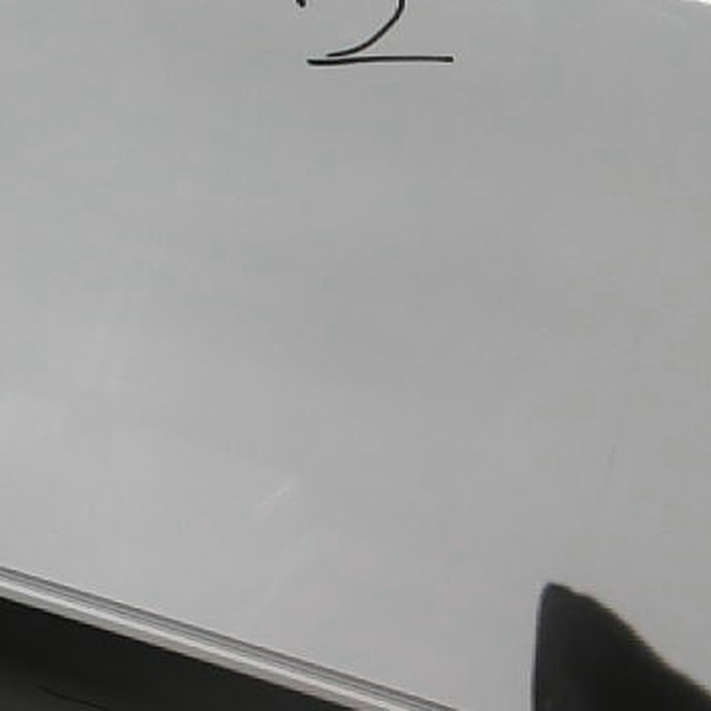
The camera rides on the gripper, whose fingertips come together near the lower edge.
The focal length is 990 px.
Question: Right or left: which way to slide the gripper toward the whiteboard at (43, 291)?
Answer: left

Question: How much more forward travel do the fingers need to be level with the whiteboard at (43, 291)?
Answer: 35.2 centimetres more.

